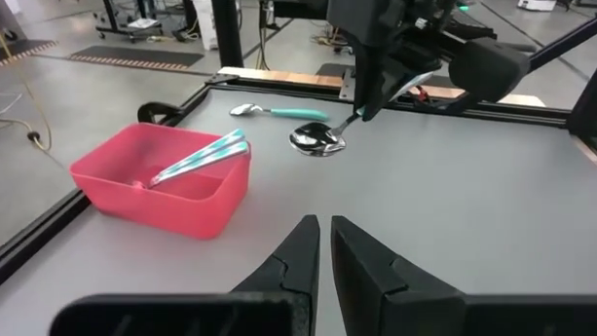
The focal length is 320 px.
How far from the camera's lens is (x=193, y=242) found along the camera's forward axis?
14.00 inches

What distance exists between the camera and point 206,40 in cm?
363.1

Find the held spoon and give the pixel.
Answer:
[317, 141]

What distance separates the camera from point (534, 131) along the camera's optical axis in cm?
57.3

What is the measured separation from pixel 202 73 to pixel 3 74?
194.7 cm

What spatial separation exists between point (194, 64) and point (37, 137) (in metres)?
1.69

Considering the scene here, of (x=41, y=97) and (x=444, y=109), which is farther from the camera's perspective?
(x=41, y=97)

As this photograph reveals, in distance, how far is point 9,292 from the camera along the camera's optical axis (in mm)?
298

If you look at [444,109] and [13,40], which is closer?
[444,109]

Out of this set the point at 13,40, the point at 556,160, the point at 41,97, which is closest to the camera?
the point at 556,160

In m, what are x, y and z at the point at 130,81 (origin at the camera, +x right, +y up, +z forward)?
(-1.620, 0.837, 3.029)

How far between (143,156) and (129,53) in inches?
154.81

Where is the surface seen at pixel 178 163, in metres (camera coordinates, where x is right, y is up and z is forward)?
(-0.153, 0.006, 0.400)

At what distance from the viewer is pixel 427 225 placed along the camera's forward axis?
0.38 m

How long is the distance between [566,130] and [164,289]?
708mm

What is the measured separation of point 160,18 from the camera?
175.42 inches

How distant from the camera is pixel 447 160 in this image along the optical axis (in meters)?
0.50

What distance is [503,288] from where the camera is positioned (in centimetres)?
31.5
